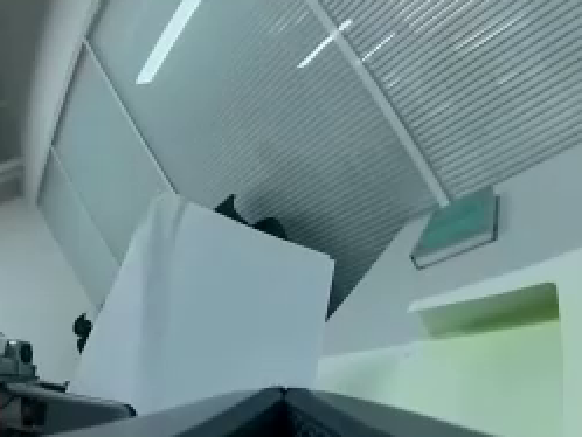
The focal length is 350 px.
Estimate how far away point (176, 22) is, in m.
1.33
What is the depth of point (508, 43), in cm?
76.4
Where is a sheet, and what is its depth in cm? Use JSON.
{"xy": [206, 309], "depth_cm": 30.1}
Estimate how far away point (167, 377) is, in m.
0.27
